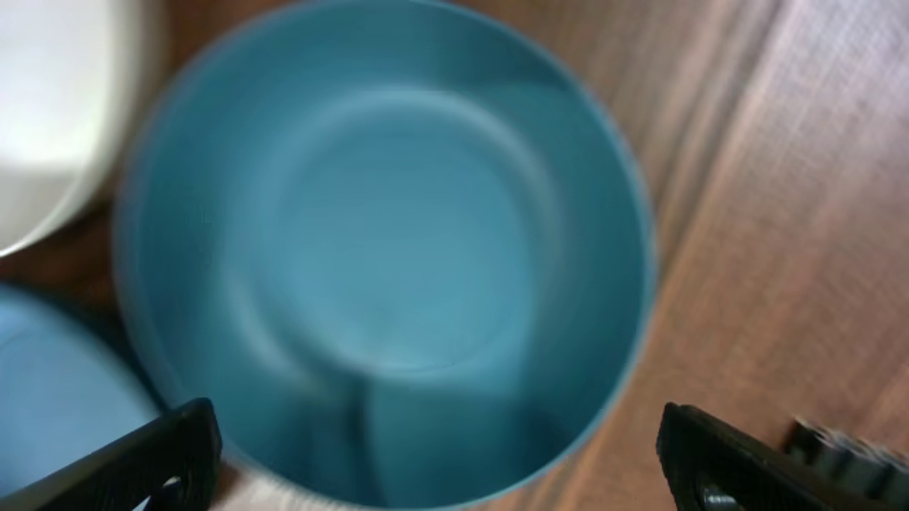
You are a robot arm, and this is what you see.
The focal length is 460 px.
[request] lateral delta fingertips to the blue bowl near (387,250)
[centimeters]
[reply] 3.0 centimeters left.
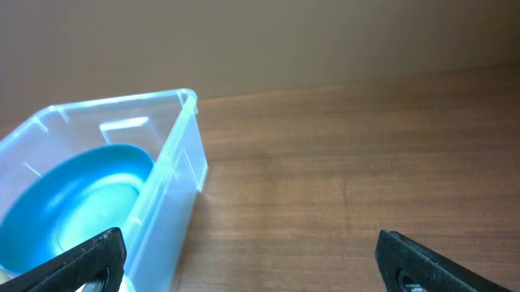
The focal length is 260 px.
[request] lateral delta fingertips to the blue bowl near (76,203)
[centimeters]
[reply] 27.9 centimeters left.
